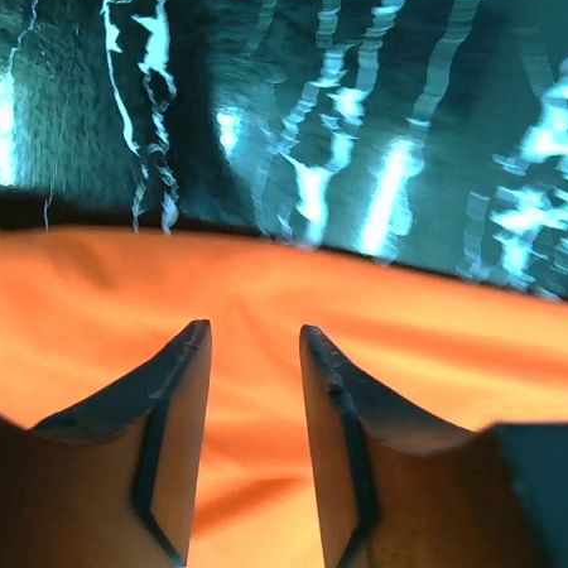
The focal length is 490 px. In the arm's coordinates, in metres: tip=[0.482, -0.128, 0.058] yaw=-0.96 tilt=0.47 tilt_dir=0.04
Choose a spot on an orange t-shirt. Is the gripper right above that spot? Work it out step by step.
Orange t-shirt: at (462, 380)
Going straight down, the gripper lands at: (228, 272)
Error right in the image ≈ 0.102 m
Error up in the image ≈ -0.059 m
Image right, in the arm's axes = (cos(yaw), sin(yaw)) = (cos(-0.96), sin(-0.96)) = (0.574, -0.819)
Image up, in the arm's axes = (-sin(yaw), cos(yaw)) = (0.819, 0.574)
Move = error right * image right + error up * image up = 0.102 * (0.574, -0.819) + (-0.059) * (0.819, 0.574) = (0.010, -0.117) m
Goal = tip + move = (0.482, -0.128) + (0.010, -0.117) = (0.492, -0.245) m
Distance to move = sqrt(0.010^2 + (-0.117)^2) = 0.117 m
Lined up (within 0.02 m)? 0.117 >= 0.02, so no
